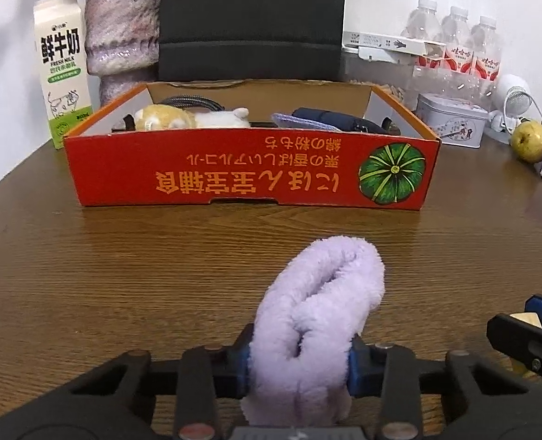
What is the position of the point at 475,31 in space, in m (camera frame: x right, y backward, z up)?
(0.349, -0.468, 0.345)

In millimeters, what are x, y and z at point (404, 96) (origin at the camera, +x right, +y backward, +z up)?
(202, -483, 195)

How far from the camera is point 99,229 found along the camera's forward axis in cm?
26.7

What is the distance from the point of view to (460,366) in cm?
8.0

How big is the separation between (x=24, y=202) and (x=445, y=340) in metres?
0.412

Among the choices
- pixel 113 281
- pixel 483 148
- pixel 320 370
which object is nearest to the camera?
pixel 320 370

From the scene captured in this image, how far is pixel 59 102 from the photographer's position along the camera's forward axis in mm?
412

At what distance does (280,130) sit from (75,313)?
19.3 centimetres

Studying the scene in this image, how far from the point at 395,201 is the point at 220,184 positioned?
0.495 feet

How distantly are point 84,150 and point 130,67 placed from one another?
0.231 metres

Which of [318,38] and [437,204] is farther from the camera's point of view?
[318,38]

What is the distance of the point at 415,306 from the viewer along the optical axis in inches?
7.90

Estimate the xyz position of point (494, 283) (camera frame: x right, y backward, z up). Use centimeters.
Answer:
(16.6, -21.6, -4.5)

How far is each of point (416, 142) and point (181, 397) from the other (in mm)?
254

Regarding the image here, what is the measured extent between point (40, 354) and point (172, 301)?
0.094m

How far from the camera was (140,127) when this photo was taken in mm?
301

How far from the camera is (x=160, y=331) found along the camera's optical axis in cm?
18.4

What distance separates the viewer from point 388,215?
288 mm

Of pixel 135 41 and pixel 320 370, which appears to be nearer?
pixel 320 370

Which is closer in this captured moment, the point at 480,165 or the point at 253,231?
the point at 253,231

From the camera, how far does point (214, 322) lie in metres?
0.191

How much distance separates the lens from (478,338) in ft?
0.576

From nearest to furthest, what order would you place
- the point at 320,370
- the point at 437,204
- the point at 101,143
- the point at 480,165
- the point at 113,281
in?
the point at 320,370, the point at 113,281, the point at 101,143, the point at 437,204, the point at 480,165
